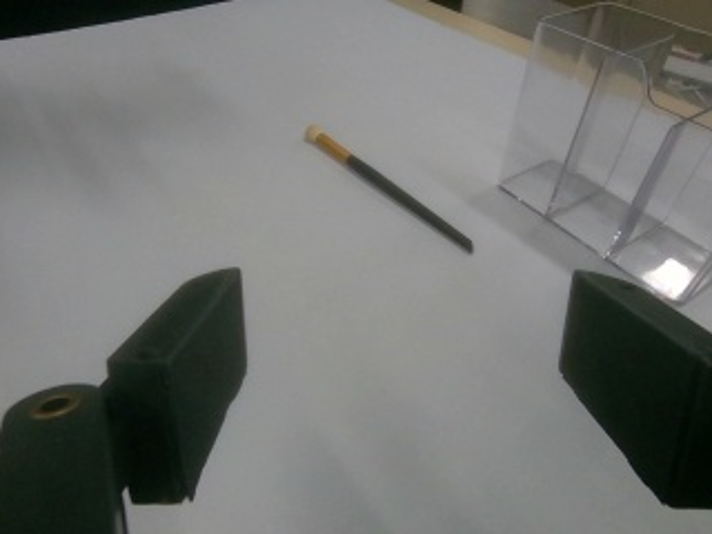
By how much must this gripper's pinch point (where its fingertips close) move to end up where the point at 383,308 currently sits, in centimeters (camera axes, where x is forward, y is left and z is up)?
(12.1, -0.4, -1.1)

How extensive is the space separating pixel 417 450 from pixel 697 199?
160 mm

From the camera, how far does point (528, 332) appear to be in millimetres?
224

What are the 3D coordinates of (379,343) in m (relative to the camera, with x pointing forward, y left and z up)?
(0.218, -0.011, -0.035)

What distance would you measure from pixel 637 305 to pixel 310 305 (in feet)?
0.55

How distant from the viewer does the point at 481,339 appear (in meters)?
0.22

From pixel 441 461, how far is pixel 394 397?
0.03 meters

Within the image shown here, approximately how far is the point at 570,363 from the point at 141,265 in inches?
8.58

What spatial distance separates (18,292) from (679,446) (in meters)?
0.27

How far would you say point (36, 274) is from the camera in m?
0.24

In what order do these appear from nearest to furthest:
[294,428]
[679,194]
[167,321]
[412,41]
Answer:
[167,321] < [294,428] < [679,194] < [412,41]

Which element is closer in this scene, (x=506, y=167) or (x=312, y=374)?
(x=312, y=374)

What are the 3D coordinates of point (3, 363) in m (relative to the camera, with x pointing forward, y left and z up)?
(0.206, 0.151, -0.042)

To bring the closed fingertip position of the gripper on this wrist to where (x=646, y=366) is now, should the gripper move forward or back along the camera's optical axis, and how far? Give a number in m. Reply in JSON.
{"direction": "back", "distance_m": 0.037}

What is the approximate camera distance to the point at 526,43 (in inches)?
21.02

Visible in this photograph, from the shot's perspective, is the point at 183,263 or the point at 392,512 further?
the point at 183,263

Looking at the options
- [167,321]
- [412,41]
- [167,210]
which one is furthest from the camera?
[412,41]

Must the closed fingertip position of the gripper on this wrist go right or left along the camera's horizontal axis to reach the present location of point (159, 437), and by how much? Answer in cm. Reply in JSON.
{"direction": "left", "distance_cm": 3.7}

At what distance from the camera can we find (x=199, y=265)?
250 mm

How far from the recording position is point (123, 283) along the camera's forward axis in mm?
241

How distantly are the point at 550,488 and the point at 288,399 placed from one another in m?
0.10

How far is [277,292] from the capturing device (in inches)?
9.40

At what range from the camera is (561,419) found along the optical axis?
0.19 metres

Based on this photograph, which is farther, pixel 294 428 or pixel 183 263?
pixel 183 263

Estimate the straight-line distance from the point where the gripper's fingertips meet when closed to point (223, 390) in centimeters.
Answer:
4.4

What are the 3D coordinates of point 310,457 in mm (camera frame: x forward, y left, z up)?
(180, 17, -71)

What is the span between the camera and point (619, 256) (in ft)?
0.82
